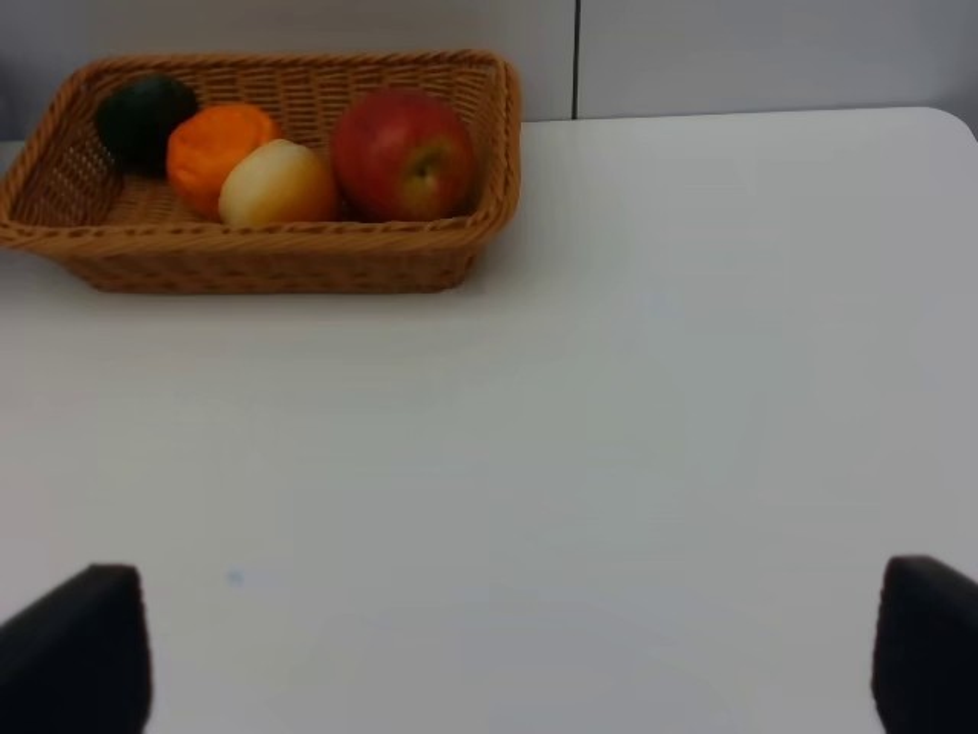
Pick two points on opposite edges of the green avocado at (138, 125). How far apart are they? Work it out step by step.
Actual size ≈ 6.9 cm
Opposite edges: (117, 166), (166, 75)
Apparent size = √((166 − 117)² + (166 − 75)²) = 103 px
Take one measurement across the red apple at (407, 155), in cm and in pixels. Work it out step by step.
Actual size ≈ 8.4 cm
Opposite edges: (332, 155), (474, 155)
Apparent size = 474 − 332 = 142 px
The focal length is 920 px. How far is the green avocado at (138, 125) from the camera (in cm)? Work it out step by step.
Depth = focal length × actual size ÷ apparent size = 920 × 6.9 ÷ 103 = 61.6 cm
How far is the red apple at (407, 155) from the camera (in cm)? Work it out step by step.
Depth = focal length × actual size ÷ apparent size = 920 × 8.4 ÷ 142 = 54.4 cm
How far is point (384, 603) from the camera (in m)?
0.42
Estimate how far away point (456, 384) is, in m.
0.51
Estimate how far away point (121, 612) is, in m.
0.11
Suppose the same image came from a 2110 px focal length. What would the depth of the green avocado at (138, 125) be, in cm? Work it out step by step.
Depth = focal length × actual size ÷ apparent size = 2110 × 6.9 ÷ 103 = 141.3 cm
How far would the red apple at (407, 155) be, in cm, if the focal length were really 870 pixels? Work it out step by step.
Depth = focal length × actual size ÷ apparent size = 870 × 8.4 ÷ 142 = 51.5 cm
